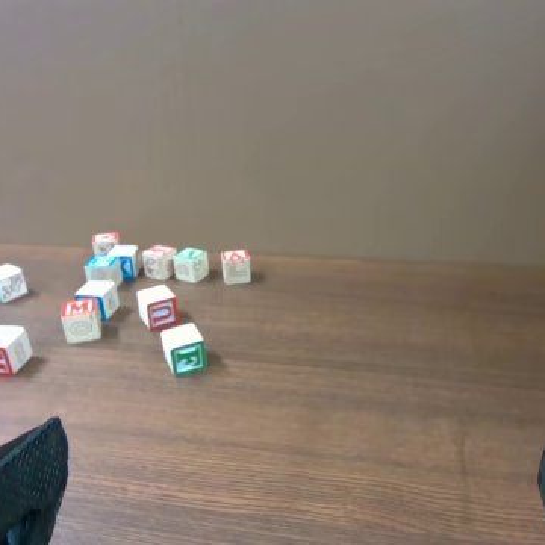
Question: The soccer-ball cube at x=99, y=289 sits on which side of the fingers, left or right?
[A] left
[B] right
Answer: [A]

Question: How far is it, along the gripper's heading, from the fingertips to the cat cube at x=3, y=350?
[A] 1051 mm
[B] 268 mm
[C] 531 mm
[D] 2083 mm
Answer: [B]

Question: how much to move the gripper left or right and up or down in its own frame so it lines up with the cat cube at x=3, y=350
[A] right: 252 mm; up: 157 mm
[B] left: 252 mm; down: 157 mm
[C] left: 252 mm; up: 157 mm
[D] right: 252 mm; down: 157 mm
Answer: [B]

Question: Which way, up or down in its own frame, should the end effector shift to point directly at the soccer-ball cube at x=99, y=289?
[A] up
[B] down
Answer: [B]

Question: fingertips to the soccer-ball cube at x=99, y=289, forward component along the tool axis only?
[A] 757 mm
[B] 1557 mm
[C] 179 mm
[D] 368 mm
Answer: [D]

